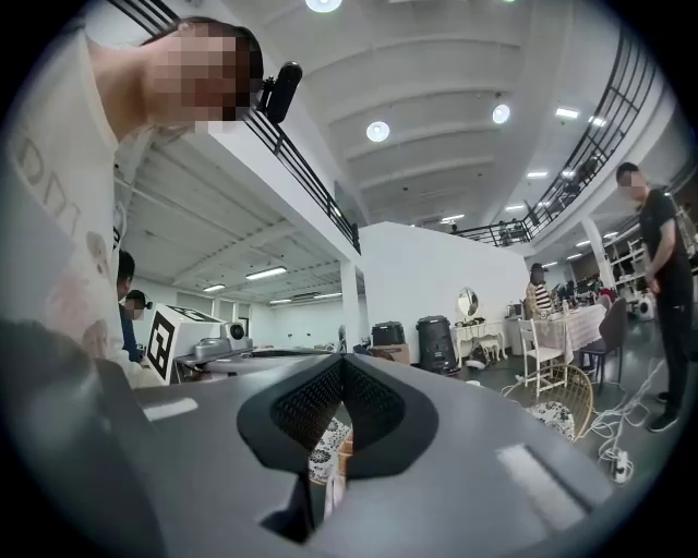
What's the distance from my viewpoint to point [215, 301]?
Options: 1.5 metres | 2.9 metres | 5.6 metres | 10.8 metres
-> 5.6 metres
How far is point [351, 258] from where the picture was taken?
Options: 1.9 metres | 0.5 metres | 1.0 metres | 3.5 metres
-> 3.5 metres
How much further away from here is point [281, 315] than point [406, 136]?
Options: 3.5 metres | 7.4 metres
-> 3.5 metres
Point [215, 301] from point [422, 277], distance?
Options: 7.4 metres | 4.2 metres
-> 7.4 metres
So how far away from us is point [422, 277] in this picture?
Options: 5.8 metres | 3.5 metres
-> 3.5 metres
